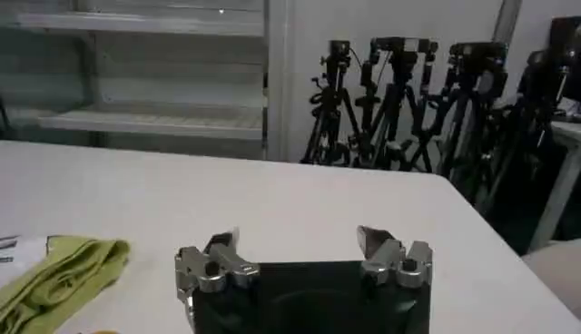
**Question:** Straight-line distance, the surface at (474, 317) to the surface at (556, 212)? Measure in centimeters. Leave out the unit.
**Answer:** 127.2

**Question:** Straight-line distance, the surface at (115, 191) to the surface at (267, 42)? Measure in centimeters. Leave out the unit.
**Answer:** 63.2

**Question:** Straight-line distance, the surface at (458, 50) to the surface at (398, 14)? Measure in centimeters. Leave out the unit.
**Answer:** 40.0

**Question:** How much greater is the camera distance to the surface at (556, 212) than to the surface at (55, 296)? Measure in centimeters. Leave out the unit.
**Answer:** 91.8

